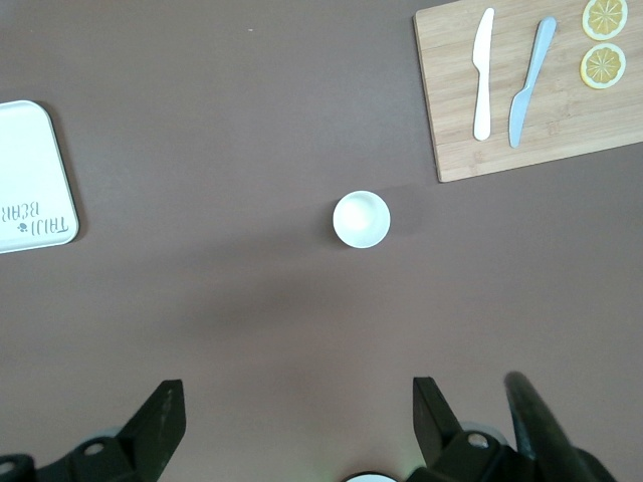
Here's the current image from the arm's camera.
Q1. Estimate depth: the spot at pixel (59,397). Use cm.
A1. 67.2 centimetres

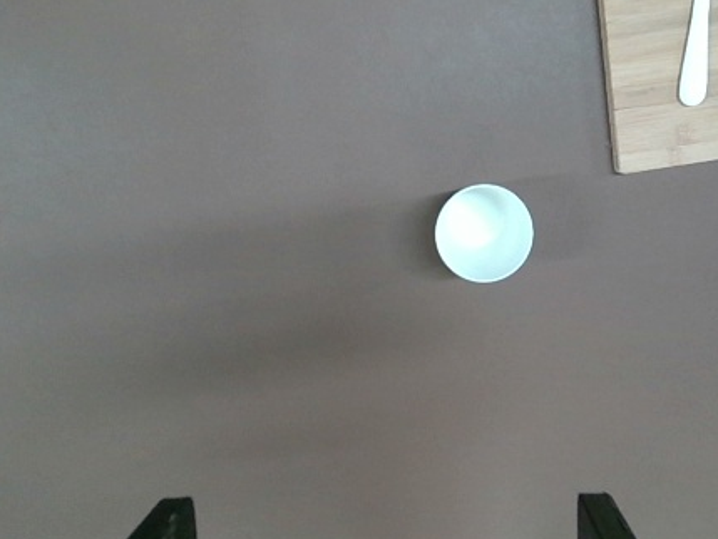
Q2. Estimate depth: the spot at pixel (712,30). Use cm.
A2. 50.4 centimetres

